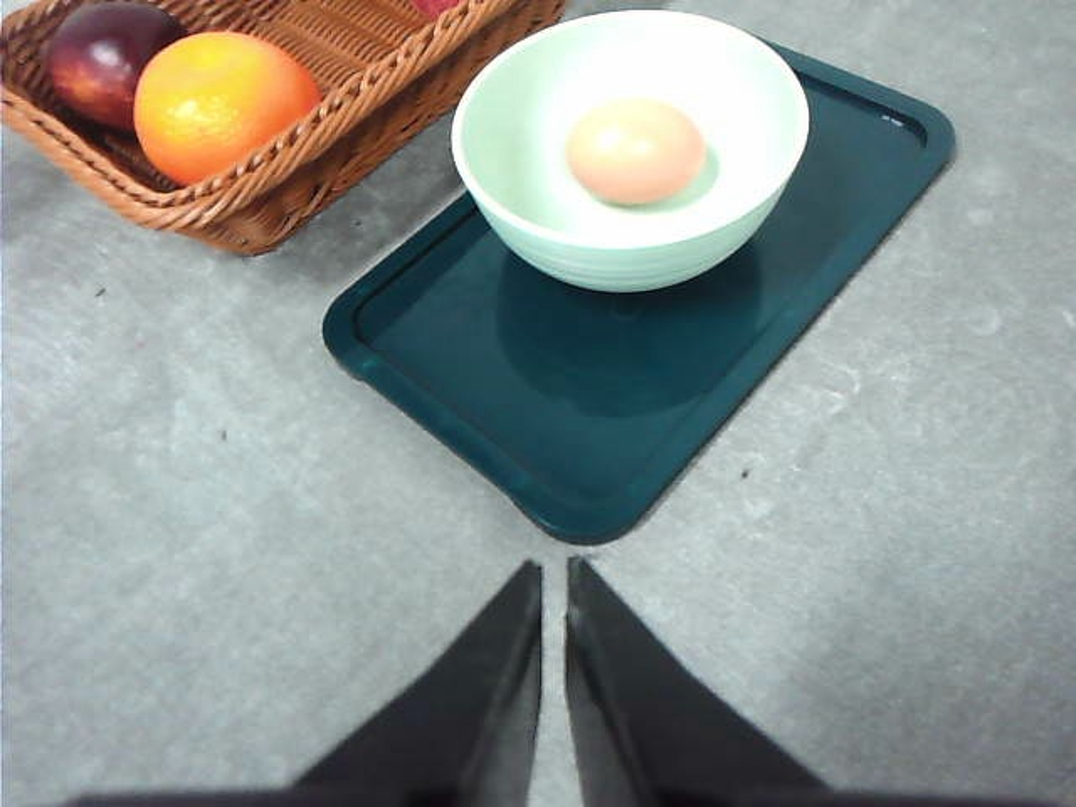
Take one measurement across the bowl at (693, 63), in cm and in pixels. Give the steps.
Physical span ≈ 13.4 cm
Edge pixels: (486, 219), (789, 67)
Apparent span = √((789 − 486)² + (219 − 67)²) = 339 px
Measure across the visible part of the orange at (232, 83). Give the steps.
Physical span ≈ 7.3 cm
Edge pixels: (141, 143), (283, 51)
Apparent span = √((283 − 141)² + (143 − 51)²) = 169 px
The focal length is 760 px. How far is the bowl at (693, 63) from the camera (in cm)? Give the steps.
Distance from the camera = focal length × physical span / apparent span = 760 × 13.4 / 339 = 30.0 cm
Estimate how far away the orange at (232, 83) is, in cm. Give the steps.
Distance from the camera = focal length × physical span / apparent span = 760 × 7.3 / 169 = 32.8 cm
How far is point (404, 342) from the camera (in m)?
0.319
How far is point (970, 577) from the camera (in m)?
0.252
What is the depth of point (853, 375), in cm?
29.5
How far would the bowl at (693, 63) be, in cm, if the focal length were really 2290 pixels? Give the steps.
Distance from the camera = focal length × physical span / apparent span = 2290 × 13.4 / 339 = 90.5 cm
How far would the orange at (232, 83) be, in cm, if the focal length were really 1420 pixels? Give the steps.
Distance from the camera = focal length × physical span / apparent span = 1420 × 7.3 / 169 = 61.3 cm
